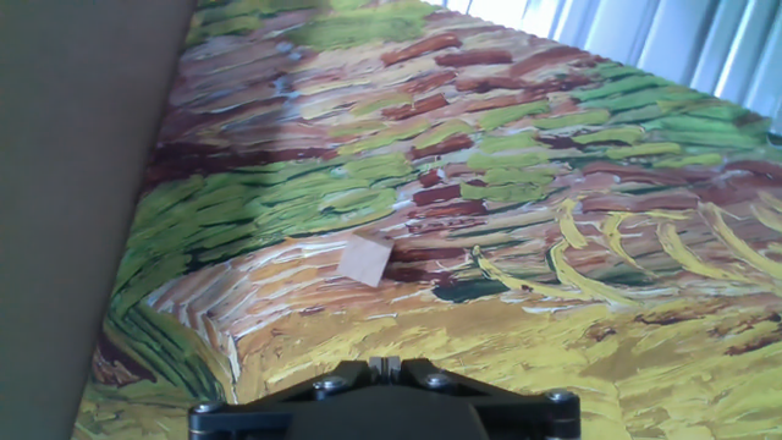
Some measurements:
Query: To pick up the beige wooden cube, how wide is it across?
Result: 32 millimetres
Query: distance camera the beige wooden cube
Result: 381 millimetres
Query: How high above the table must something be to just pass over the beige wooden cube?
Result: 29 millimetres
